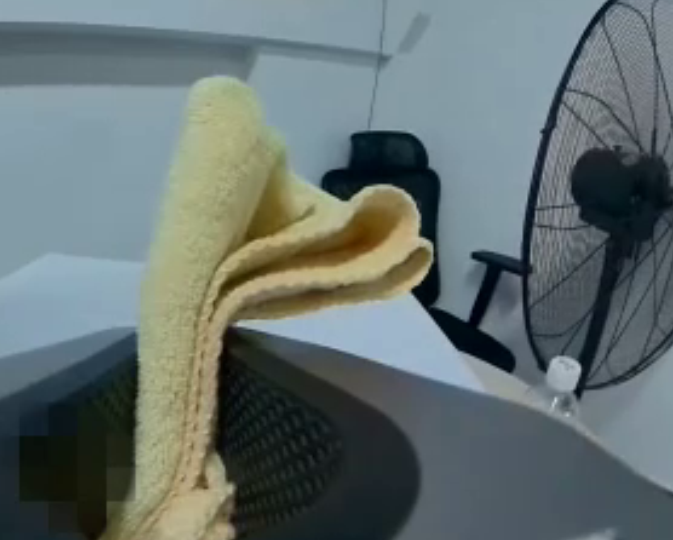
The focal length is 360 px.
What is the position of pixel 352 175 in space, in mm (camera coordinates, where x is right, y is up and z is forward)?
(69, 347, 1403)

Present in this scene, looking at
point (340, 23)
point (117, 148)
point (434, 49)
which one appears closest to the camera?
point (117, 148)

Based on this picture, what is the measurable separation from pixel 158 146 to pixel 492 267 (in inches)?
49.22

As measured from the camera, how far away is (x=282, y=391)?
3.25 inches

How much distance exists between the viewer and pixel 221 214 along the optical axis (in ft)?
0.298

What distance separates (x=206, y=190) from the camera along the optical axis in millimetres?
89

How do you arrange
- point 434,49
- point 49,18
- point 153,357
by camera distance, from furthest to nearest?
point 434,49 → point 49,18 → point 153,357

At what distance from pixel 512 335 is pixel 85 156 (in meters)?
1.639

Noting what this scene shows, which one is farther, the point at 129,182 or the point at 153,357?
the point at 129,182

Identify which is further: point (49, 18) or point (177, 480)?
point (49, 18)

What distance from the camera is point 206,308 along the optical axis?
3.57 inches

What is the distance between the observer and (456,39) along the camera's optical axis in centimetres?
131.0

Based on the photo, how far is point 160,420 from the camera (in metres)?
0.090

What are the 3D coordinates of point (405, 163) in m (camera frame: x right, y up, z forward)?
(0.284, 0.402, 1.473)

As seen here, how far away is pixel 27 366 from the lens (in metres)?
0.062

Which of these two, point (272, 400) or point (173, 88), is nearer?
point (272, 400)

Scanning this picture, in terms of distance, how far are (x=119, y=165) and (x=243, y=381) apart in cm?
115.7

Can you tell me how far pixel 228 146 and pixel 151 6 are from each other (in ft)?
3.493

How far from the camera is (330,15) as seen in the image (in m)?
1.189

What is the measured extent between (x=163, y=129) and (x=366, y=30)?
924 millimetres

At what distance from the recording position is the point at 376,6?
1.328 meters

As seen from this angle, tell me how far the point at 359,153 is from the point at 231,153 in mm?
1355

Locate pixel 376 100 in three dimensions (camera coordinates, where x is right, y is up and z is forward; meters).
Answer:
(0.199, 0.681, 1.476)
